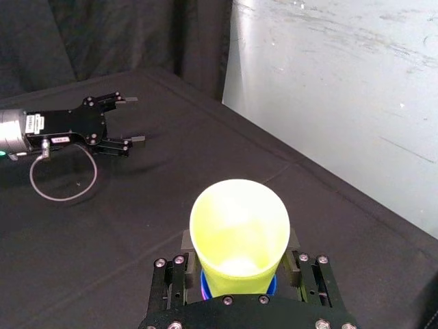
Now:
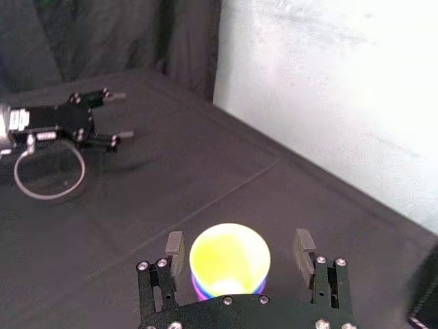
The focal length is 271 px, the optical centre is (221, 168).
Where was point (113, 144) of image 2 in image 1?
[125, 148]
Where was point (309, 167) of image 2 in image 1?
[320, 173]
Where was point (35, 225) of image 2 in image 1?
[50, 226]
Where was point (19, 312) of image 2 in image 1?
[35, 312]
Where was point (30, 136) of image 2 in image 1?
[45, 140]
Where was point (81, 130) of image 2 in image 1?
[94, 135]
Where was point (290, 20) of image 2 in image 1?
[303, 19]
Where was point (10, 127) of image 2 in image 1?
[26, 130]
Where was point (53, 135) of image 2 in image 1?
[67, 139]
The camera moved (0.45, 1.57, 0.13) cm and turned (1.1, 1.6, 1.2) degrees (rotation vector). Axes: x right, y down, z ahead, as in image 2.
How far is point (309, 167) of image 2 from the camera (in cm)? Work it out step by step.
Same point in image 1: (320, 173)
Lens distortion: small
Without the rotation = (320, 173) rotated by (-1.1, -1.6, -1.2) degrees = (312, 176)
Shift in y = 176 - 167 = 9 px, too small to triangulate
Estimated depth ≈ 47.2 cm
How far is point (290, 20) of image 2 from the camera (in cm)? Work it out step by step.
Same point in image 1: (303, 19)
Lens distortion: small
Without the rotation = (303, 19) rotated by (-1.1, -1.6, -1.2) degrees = (291, 25)
Shift in y = 25 - 20 = 5 px, too small to triangulate
Estimated depth ≈ 70.6 cm
